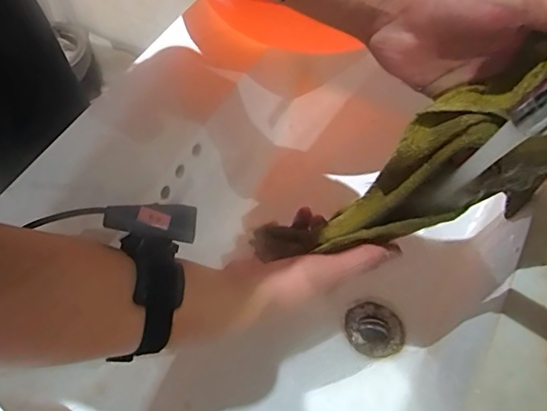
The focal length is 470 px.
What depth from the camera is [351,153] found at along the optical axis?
0.651 m

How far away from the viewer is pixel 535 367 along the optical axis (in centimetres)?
39.0

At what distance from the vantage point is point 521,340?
15.68 inches

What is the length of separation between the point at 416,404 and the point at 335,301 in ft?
0.445

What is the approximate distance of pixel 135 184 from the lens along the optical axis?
1.505 ft

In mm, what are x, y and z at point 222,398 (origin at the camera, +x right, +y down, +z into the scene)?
(-51, 190, 465)

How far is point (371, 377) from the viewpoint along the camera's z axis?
510 millimetres

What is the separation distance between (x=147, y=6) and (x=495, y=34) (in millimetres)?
1107

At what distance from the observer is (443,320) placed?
0.540m

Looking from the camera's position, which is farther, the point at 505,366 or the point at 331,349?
the point at 331,349

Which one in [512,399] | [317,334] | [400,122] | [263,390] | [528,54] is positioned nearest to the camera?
[528,54]

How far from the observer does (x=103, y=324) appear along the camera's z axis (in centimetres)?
29.0

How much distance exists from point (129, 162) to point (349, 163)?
316 millimetres

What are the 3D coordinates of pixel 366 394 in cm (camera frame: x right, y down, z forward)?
(9.5, 19.4, 49.8)

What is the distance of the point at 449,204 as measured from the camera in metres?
0.364

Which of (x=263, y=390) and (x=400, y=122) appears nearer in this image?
(x=263, y=390)

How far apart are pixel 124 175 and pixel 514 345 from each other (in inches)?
14.67

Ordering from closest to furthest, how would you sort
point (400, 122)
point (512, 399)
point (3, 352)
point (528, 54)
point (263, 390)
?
1. point (3, 352)
2. point (528, 54)
3. point (512, 399)
4. point (263, 390)
5. point (400, 122)

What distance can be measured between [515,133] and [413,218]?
0.098 metres

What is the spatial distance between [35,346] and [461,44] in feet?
1.080

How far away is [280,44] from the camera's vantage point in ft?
1.748

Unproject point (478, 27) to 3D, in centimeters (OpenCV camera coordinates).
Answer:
(12.9, -11.3, 31.0)

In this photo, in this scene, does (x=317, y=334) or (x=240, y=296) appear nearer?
(x=240, y=296)
